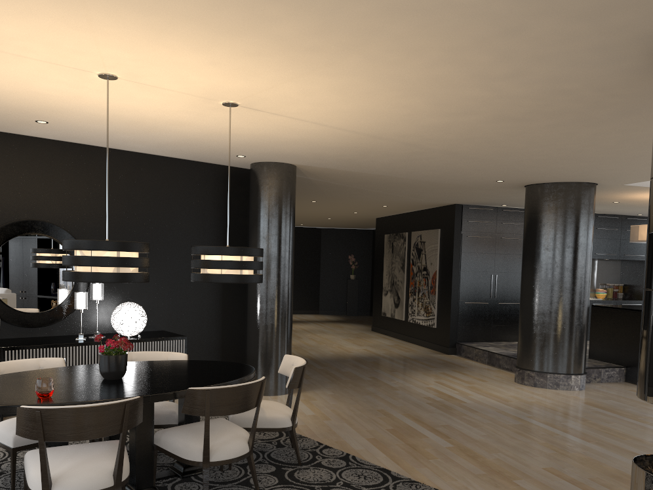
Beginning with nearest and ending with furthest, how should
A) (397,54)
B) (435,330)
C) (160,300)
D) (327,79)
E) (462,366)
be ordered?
(397,54), (327,79), (160,300), (462,366), (435,330)

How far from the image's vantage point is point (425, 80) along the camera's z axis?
12.3 feet

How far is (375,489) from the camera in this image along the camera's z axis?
3870 mm

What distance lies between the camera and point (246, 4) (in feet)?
9.04

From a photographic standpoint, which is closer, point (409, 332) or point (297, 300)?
point (409, 332)

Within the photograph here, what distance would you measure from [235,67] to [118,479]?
248cm

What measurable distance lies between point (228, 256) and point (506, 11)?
2.38 m

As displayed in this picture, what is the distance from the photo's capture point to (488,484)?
4.09 metres

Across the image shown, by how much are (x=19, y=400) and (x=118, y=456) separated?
2.08 ft

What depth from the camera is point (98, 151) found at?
616 centimetres

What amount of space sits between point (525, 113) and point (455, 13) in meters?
1.87

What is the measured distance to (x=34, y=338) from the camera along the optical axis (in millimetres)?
5621

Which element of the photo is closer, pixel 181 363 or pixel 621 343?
pixel 181 363

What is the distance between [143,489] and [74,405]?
101 centimetres

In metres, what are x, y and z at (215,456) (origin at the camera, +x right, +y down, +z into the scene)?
(-0.70, 1.32, 3.51)

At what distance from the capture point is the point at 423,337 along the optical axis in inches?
450

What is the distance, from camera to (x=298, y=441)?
4.93m

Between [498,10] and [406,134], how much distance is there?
8.21 ft

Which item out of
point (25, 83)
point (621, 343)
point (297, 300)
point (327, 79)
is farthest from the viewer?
point (297, 300)

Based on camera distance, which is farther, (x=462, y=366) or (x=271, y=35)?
(x=462, y=366)

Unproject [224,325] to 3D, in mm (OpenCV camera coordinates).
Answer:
(-1258, 986, 7076)

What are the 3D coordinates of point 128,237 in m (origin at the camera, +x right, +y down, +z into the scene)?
(-2.16, -0.08, 6.34)

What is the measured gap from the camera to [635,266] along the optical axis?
1208 centimetres
